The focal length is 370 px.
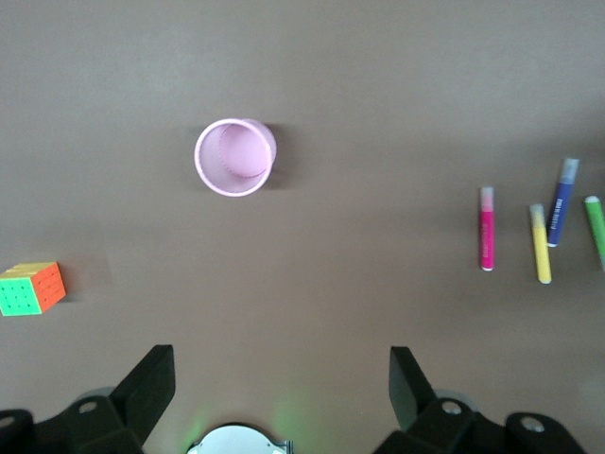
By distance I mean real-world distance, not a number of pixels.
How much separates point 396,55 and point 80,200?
49.7cm

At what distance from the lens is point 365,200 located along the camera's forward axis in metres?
0.540

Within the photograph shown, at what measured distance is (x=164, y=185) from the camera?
0.536 m

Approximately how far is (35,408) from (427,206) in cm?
78.0

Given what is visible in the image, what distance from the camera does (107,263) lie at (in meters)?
0.576

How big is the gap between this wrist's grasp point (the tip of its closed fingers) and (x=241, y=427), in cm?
59.1

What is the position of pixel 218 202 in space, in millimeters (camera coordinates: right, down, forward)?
(-128, -42, 544)

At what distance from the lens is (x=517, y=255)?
0.566m

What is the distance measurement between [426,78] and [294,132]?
0.191m

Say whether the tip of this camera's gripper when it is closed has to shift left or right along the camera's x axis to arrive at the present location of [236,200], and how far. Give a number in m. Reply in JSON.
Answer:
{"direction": "left", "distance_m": 0.091}

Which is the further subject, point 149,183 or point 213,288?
point 213,288

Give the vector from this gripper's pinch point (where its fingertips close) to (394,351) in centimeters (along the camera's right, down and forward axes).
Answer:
(4.6, -1.4, -1.9)

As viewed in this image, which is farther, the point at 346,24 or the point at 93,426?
the point at 346,24

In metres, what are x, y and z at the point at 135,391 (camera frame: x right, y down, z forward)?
(-0.054, 0.051, 0.116)

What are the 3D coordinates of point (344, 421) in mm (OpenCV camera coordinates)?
(73, 351, 672)

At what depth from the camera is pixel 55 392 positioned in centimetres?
65.9

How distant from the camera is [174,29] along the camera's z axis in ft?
1.545

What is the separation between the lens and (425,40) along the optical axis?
0.471 m

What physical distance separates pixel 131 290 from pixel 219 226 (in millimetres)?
187

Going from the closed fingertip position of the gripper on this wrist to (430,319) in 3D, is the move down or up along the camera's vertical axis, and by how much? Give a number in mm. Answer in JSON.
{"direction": "down", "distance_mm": 83}

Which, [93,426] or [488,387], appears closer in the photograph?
[93,426]

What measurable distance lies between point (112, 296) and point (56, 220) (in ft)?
0.473

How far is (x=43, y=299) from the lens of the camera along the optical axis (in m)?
0.544

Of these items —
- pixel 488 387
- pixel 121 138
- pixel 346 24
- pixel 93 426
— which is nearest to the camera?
pixel 93 426

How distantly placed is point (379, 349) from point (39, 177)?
0.595m

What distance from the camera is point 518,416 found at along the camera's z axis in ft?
0.332

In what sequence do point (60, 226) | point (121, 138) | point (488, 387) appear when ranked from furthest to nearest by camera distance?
point (488, 387), point (60, 226), point (121, 138)
